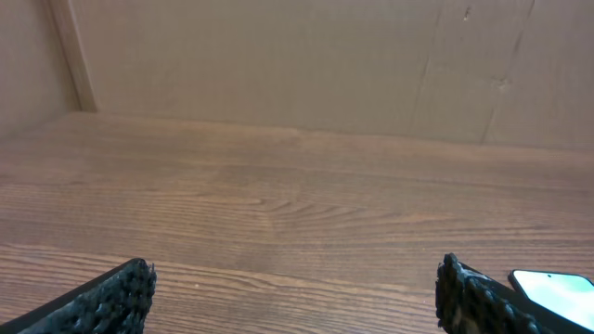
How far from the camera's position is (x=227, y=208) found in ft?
1.279

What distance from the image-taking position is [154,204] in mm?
390

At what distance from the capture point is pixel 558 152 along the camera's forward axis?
57.5cm

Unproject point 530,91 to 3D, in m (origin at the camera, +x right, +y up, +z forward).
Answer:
(0.426, 0.140, 0.546)

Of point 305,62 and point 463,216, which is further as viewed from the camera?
point 305,62

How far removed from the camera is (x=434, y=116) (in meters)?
0.587

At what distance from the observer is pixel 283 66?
57.2 cm

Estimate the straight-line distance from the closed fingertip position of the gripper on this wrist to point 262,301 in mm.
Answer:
201

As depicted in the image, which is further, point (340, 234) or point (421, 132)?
point (421, 132)

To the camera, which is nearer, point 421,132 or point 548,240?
point 548,240

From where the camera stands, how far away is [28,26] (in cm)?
55.9

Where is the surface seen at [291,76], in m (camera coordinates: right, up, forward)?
(-0.011, 0.175, 0.580)

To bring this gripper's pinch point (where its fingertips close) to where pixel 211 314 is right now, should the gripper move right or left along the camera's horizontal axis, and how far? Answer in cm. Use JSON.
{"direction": "left", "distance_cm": 7.4}

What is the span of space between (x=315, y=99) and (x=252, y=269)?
15.09 inches

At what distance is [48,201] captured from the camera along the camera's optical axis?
1.270 feet

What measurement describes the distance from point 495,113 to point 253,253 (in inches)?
20.84

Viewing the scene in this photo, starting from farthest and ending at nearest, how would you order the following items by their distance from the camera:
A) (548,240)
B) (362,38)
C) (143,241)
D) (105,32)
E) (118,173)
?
(105,32) > (362,38) > (118,173) > (548,240) > (143,241)

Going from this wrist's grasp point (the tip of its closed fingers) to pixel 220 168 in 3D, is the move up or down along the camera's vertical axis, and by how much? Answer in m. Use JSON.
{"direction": "up", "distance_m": 0.033}

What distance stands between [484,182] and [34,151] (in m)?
0.736

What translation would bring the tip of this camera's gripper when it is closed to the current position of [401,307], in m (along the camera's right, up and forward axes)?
(0.096, -0.094, 0.179)

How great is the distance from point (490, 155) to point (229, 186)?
0.471 meters

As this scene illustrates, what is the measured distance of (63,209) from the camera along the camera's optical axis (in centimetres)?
37.5

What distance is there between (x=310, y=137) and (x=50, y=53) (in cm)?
55.3

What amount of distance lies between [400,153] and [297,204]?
0.247 m

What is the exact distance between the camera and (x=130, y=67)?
23.83 inches

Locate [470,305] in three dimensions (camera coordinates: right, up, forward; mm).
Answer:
(45, -36, 78)

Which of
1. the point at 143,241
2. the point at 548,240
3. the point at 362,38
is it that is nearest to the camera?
the point at 143,241
